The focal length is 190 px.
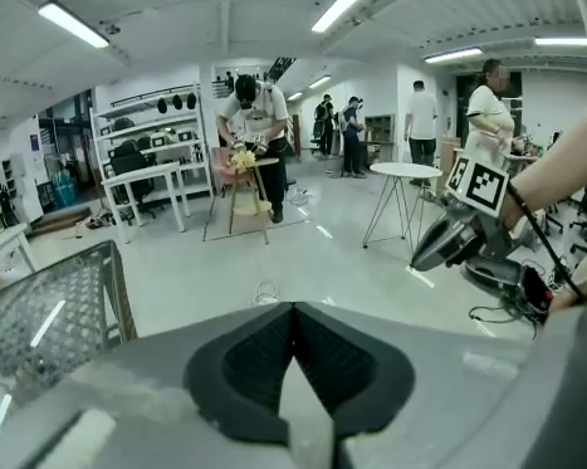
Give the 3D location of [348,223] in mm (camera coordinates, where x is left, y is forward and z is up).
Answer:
(-587, 1986, 112)

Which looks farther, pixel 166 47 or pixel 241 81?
pixel 166 47

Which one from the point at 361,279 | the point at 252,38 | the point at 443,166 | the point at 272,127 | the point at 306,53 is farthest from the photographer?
the point at 306,53

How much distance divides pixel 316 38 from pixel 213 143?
2861 millimetres

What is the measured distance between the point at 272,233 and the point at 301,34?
11.421 feet

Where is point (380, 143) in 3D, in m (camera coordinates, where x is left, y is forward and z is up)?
(-1.801, 3.423, 1.802)

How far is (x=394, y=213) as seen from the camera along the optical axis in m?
2.13

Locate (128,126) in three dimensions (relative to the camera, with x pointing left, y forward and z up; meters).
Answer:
(2.823, 2.262, 1.741)

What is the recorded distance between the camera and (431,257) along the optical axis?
0.28 m

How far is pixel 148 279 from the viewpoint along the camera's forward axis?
1.32 m

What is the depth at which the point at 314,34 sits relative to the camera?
2239mm

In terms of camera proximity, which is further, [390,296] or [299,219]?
[299,219]

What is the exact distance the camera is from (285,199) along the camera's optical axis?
2.80m

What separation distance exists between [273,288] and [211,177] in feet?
9.76

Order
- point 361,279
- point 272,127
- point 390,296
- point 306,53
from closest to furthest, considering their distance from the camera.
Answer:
1. point 390,296
2. point 361,279
3. point 272,127
4. point 306,53

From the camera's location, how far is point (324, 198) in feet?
8.89

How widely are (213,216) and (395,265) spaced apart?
2.12m

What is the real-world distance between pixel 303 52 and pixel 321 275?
4008 mm

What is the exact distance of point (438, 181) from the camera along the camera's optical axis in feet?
6.56

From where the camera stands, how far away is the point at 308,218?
2160 millimetres

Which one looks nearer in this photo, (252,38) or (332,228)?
(332,228)

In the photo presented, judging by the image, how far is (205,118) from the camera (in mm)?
2954

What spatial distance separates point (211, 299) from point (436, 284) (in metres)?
1.48
